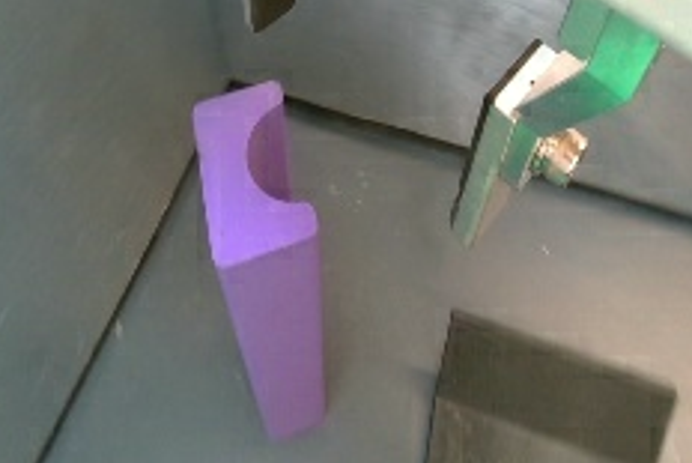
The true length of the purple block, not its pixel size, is 15.2 centimeters.
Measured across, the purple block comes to 3.3 centimeters.
